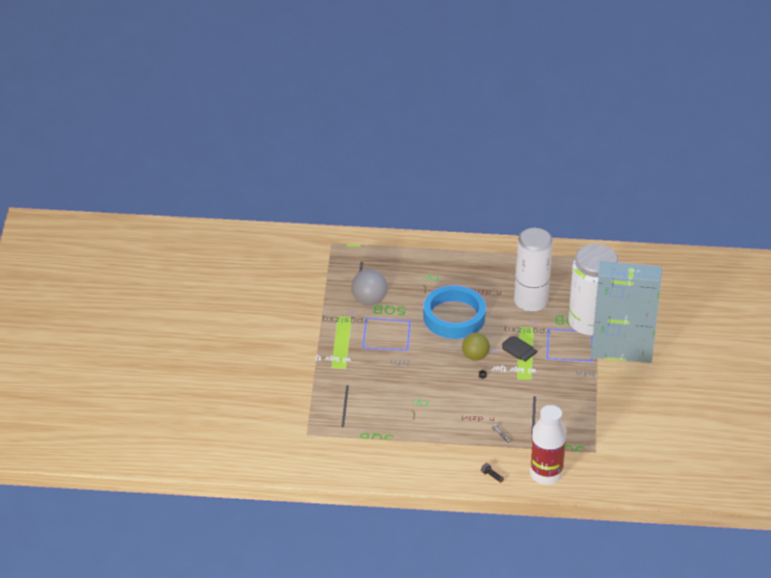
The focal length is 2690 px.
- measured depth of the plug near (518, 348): 412cm
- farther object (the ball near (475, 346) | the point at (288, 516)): the point at (288, 516)
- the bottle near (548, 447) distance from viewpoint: 387cm
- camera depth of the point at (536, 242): 411cm
